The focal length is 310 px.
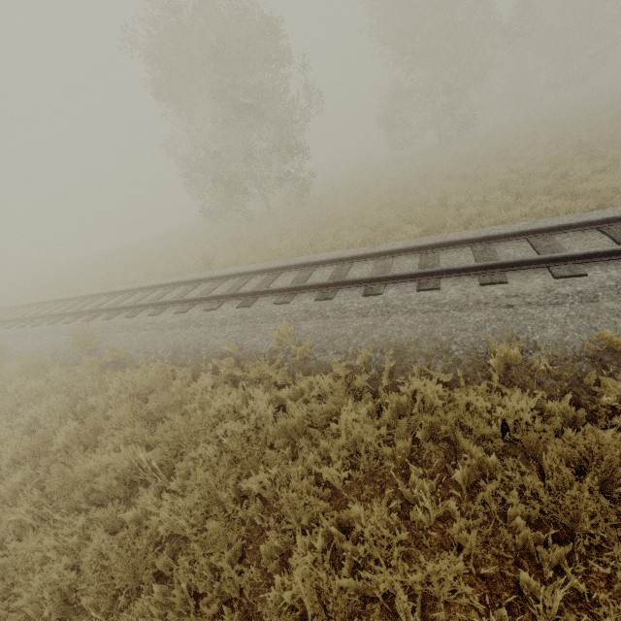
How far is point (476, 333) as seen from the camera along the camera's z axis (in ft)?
15.5

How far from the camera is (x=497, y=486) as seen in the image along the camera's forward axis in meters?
3.10

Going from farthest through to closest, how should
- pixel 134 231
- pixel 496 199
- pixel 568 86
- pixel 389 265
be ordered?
pixel 134 231, pixel 568 86, pixel 496 199, pixel 389 265

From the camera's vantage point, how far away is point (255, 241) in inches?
625

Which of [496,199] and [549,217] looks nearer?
[549,217]

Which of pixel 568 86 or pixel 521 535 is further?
pixel 568 86

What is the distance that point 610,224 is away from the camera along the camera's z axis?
609 cm

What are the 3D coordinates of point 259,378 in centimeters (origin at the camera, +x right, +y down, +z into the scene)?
(-96, 129, 586)

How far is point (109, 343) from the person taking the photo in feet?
28.0

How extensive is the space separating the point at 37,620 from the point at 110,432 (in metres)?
2.72

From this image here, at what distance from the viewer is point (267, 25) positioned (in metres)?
16.2

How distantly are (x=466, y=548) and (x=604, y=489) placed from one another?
1.49 metres

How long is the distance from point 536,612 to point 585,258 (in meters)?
5.18

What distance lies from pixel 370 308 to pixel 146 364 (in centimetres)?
531

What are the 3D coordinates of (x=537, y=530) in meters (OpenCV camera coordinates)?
(2.12, 2.05, 2.90)

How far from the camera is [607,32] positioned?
3138 centimetres

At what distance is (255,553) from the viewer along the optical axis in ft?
11.1

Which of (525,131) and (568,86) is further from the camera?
(568,86)

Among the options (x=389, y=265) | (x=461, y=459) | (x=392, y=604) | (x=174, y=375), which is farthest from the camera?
(x=389, y=265)

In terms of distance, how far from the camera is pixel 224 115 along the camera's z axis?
1645 centimetres
